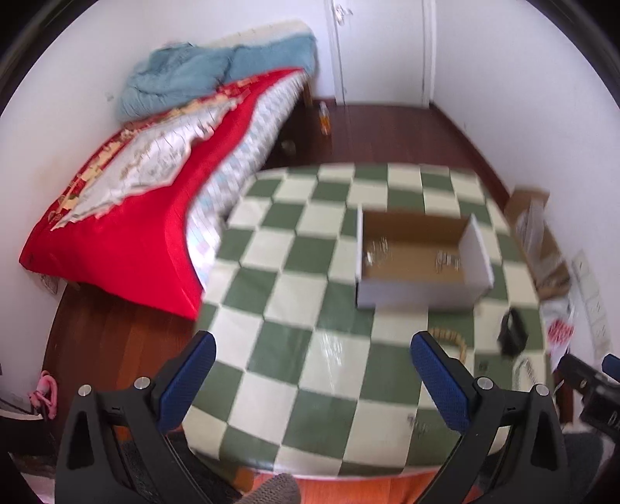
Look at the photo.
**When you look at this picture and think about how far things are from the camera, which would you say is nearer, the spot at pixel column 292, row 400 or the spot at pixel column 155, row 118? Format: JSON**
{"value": "spot at pixel column 292, row 400"}

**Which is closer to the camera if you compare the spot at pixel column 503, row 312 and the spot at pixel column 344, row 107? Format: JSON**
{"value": "spot at pixel column 503, row 312"}

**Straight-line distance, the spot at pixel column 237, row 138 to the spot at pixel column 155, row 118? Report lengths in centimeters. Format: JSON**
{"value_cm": 124.9}

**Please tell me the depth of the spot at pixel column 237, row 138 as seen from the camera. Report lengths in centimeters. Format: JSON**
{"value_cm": 62.2}

